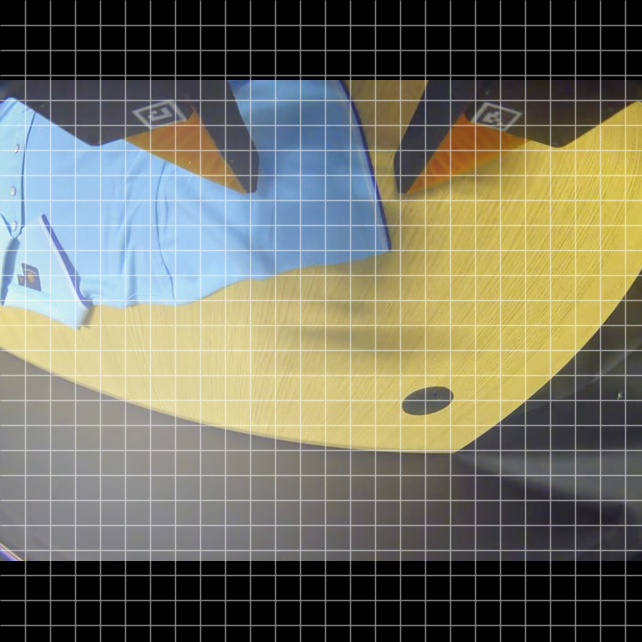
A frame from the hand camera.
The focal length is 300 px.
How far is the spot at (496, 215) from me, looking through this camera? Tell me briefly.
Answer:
Approximately 14.6 cm.
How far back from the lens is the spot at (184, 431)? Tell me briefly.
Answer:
Somewhere near 29.0 cm.
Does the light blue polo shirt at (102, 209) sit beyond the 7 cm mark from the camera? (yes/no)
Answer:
Yes.
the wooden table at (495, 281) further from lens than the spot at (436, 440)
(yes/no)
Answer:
No.
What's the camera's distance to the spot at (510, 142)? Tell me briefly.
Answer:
7.5 cm from the camera.
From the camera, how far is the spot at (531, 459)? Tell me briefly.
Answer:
Roughly 28.1 cm from the viewpoint.
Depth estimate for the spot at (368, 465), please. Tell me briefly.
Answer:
Roughly 30.6 cm from the viewpoint.
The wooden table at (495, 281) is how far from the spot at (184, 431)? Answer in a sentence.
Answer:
It's about 34.5 cm.
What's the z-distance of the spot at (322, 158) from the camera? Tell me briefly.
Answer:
About 12.6 cm.
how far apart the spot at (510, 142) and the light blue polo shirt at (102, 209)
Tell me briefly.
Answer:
Roughly 23.0 cm.
